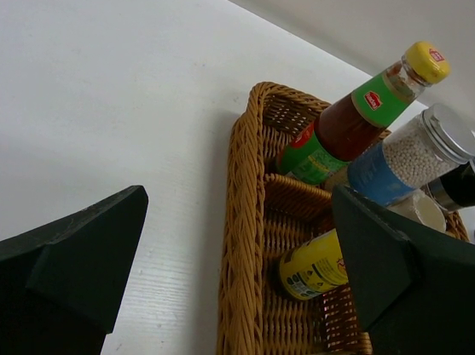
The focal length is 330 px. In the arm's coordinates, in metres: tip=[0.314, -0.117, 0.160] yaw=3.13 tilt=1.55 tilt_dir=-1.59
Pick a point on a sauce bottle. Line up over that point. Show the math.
Sauce bottle: at (345, 129)
Where the gripper would land: (144, 282)
Offset right in the picture ≈ 0.114 m
Offset up in the picture ≈ 0.110 m
Picture right, in the arm's axes = (cos(yaw), sin(yaw)) = (cos(3.13), sin(3.13)) = (-1.000, 0.012)
Picture up, in the arm's axes = (-sin(yaw), cos(yaw)) = (-0.012, -1.000)
Move = offset right × picture right + offset up × picture up = 0.114 × (-1.000, 0.012) + 0.110 × (-0.012, -1.000) = (-0.115, -0.109) m
Target = tip + move = (0.314, -0.117) + (-0.115, -0.109) = (0.199, -0.226) m
Length of the move = √((-0.115)² + (-0.109)²) = 0.158 m
Lined up already (within 0.02 m)? 0.158 ≥ 0.02, so no
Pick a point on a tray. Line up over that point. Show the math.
Tray: at (275, 213)
Where the gripper would land: (144, 282)
Offset right in the picture ≈ 0.113 m
Offset up in the picture ≈ 0.082 m
Picture right, in the arm's axes = (cos(yaw), sin(yaw)) = (cos(3.13), sin(3.13)) = (-1.000, 0.012)
Picture up, in the arm's axes = (-sin(yaw), cos(yaw)) = (-0.012, -1.000)
Move = offset right × picture right + offset up × picture up = 0.113 × (-1.000, 0.012) + 0.082 × (-0.012, -1.000) = (-0.114, -0.081) m
Target = tip + move = (0.314, -0.117) + (-0.114, -0.081) = (0.200, -0.198) m
Length of the move = √((-0.114)² + (-0.081)²) = 0.140 m
Lined up already (within 0.02 m)? 0.140 ≥ 0.02, so no
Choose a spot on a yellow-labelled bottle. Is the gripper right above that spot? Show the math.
Yellow-labelled bottle: at (309, 270)
Where the gripper would land: (144, 282)
Offset right in the picture ≈ 0.109 m
Offset up in the picture ≈ 0.009 m
Picture right, in the arm's axes = (cos(yaw), sin(yaw)) = (cos(3.13), sin(3.13)) = (-1.000, 0.012)
Picture up, in the arm's axes = (-sin(yaw), cos(yaw)) = (-0.012, -1.000)
Move = offset right × picture right + offset up × picture up = 0.109 × (-1.000, 0.012) + 0.009 × (-0.012, -1.000) = (-0.109, -0.008) m
Target = tip + move = (0.314, -0.117) + (-0.109, -0.008) = (0.205, -0.125) m
Length of the move = √((-0.109)² + (-0.008)²) = 0.109 m
Lined up (within 0.02 m)? 0.109 ≥ 0.02, so no
